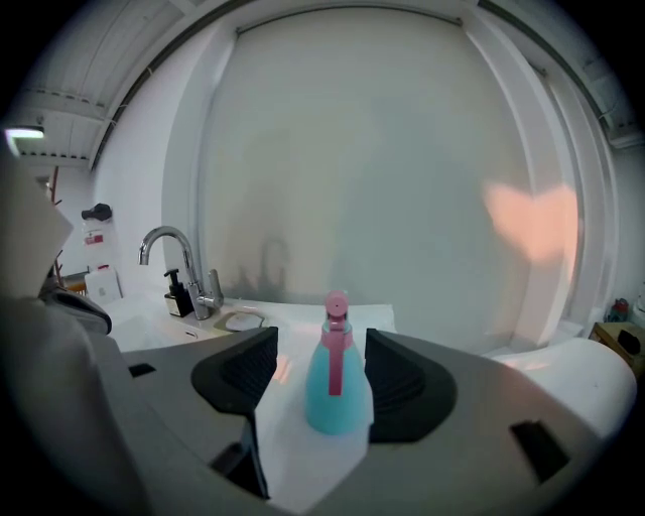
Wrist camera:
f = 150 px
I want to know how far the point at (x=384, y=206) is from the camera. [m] 0.45 m
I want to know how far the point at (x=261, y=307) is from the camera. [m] 0.39 m
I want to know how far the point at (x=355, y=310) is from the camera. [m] 0.37 m
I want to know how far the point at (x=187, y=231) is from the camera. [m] 0.53 m
